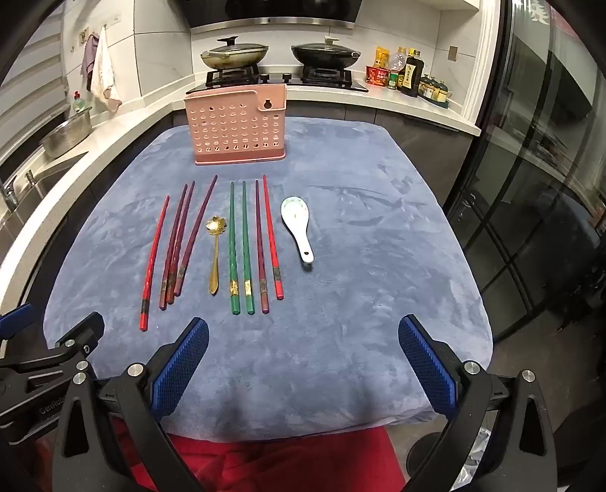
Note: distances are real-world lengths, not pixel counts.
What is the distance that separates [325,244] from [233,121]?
27.6cm

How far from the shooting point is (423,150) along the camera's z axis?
86.5 cm

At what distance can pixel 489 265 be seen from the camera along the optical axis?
84.0 cm

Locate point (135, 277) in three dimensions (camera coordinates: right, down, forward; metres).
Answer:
(-0.224, 0.030, 0.251)

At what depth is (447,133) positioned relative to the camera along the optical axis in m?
0.780

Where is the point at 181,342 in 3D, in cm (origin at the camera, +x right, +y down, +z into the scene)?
(-5.2, 3.7, 8.4)

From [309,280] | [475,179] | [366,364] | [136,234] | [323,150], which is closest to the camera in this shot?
[366,364]

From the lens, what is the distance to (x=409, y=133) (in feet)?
2.639

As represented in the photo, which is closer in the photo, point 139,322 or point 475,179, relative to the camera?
point 139,322

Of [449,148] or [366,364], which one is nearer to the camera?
[366,364]

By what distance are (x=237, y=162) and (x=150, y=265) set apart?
0.260 metres

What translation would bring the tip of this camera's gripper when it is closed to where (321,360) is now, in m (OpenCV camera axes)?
(0.015, 0.065, 0.080)

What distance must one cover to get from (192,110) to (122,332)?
37.0cm

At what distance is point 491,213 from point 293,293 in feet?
3.472

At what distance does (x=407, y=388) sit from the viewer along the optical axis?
0.188 meters

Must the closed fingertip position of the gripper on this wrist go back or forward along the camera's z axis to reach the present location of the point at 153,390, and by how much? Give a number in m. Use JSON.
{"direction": "back", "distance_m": 0.072}

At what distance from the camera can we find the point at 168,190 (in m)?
0.365

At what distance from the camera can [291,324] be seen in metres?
0.232

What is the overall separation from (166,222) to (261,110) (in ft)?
0.800

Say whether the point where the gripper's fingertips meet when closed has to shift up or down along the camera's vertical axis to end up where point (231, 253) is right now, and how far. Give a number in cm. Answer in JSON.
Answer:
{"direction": "up", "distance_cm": 3.8}

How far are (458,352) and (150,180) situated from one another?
1.927 feet

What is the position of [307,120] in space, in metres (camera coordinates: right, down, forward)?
(0.008, -0.380, 0.587)

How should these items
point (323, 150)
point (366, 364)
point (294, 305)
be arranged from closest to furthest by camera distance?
point (366, 364), point (294, 305), point (323, 150)

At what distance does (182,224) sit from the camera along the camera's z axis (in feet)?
1.013

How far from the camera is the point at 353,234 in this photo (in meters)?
0.314

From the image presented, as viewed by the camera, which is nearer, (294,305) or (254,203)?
(294,305)

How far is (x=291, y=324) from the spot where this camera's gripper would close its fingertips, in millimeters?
109
